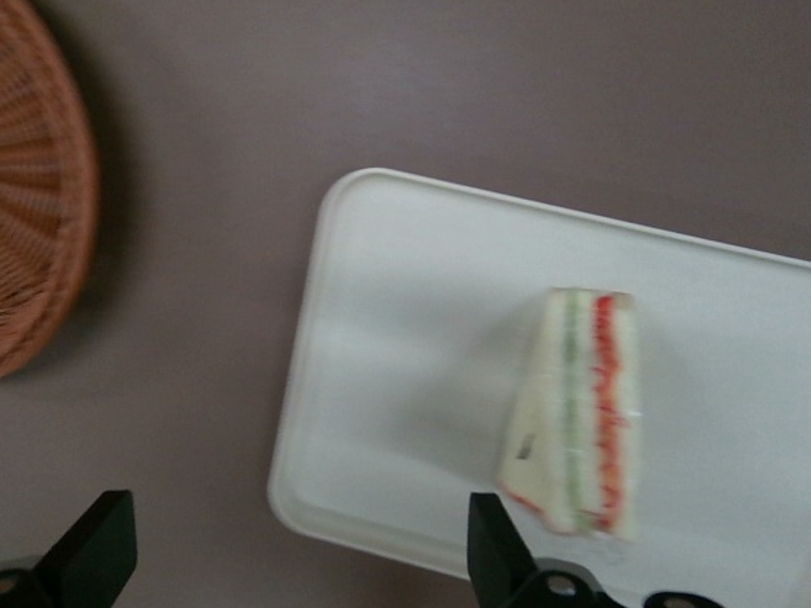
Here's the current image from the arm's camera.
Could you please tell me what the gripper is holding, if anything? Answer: Nothing; its jaws are open and empty.
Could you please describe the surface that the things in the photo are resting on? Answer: They are resting on a plain, smooth, brownish-grey surface.
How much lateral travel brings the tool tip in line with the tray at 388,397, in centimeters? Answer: Right by 4.1 centimetres
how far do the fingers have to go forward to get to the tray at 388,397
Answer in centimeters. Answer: 22.1 centimetres
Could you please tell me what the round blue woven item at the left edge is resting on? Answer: The round woven item at the left edge is actually orange-brown rather than blue, and it appears to rest on the plain brownish-grey surface.
